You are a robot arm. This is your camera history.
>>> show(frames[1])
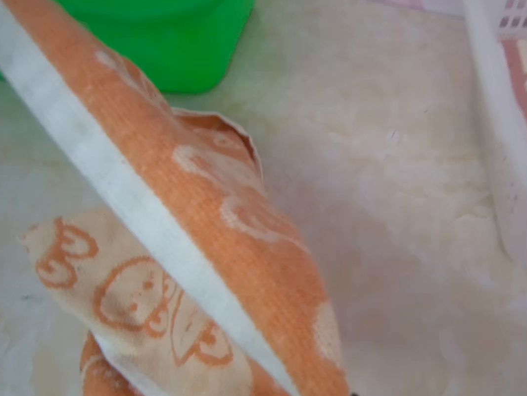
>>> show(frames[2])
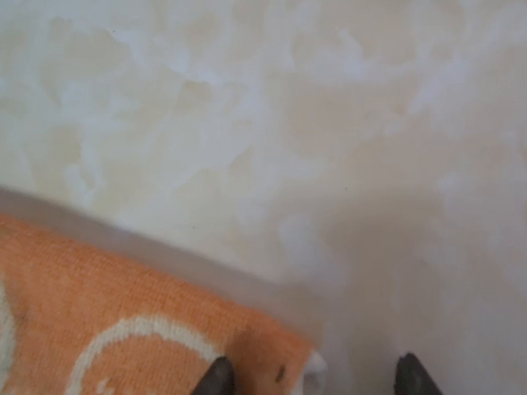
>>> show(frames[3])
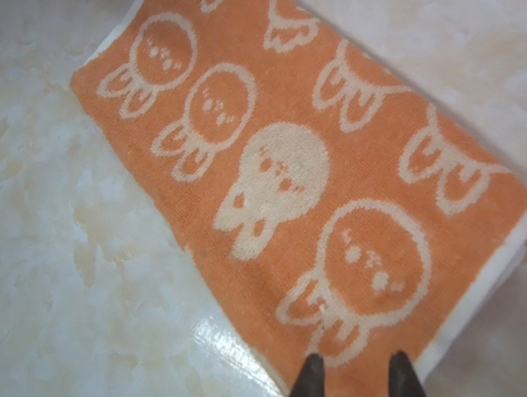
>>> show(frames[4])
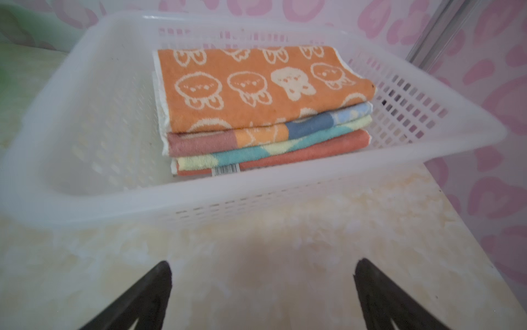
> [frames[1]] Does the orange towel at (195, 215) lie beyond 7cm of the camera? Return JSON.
{"result": true}
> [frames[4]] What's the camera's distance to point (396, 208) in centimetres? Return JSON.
{"result_cm": 22.5}
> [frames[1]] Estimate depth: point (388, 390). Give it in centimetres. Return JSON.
{"result_cm": 19.7}
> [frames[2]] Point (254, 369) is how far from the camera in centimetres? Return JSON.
{"result_cm": 9.8}
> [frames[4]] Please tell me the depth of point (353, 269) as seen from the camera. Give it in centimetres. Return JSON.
{"result_cm": 17.4}
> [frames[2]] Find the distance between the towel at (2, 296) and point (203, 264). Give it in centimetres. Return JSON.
{"result_cm": 5.9}
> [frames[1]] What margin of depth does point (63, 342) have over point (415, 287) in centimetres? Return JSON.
{"result_cm": 3.6}
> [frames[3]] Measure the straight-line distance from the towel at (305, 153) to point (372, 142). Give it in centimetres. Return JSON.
{"result_cm": 3.3}
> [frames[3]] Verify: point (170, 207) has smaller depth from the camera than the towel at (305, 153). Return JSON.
{"result": false}
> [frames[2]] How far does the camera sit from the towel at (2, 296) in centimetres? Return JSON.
{"result_cm": 11.8}
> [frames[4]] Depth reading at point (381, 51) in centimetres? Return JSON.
{"result_cm": 26.4}
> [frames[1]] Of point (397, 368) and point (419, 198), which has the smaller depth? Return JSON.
{"result": "point (397, 368)"}
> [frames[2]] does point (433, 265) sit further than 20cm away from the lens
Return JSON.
{"result": false}
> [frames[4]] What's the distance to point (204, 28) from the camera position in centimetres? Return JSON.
{"result_cm": 24.7}
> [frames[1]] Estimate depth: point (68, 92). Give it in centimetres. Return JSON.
{"result_cm": 11.2}
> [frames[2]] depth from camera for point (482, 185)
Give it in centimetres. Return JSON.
{"result_cm": 9.7}
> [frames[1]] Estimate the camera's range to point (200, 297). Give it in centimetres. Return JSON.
{"result_cm": 9.2}
